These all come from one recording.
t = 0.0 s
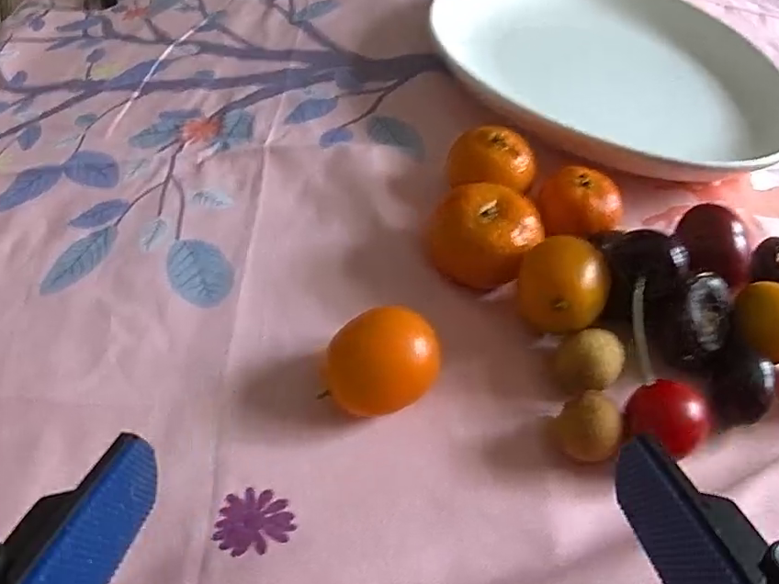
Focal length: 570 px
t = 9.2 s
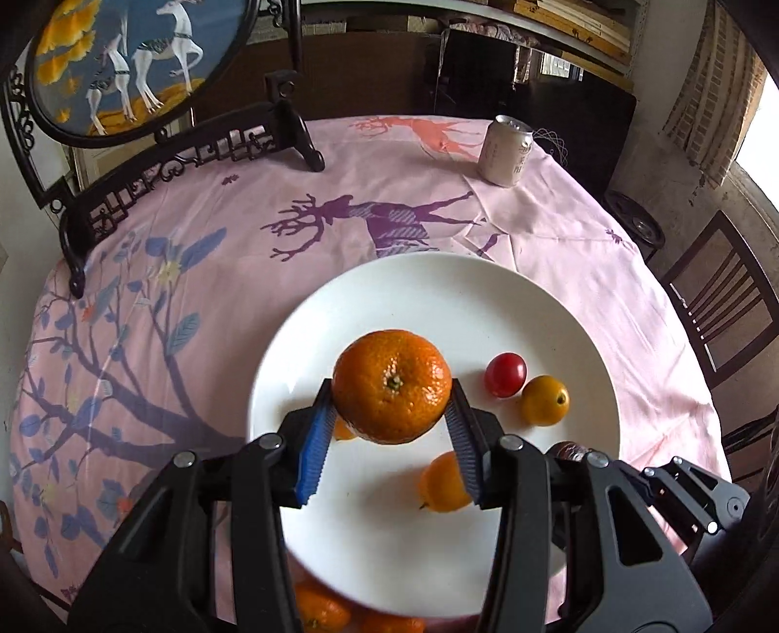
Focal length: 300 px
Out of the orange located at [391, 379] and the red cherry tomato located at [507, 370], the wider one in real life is the orange.
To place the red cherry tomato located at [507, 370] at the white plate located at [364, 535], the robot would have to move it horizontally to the left in the image.
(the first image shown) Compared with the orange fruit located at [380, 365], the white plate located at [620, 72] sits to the right in the photo.
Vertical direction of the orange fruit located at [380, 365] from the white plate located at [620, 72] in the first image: down
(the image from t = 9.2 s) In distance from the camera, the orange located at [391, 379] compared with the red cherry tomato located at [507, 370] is closer.
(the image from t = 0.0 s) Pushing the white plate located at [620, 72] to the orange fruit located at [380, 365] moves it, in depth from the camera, closer
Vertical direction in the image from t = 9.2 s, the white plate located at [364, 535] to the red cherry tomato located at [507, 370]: up.
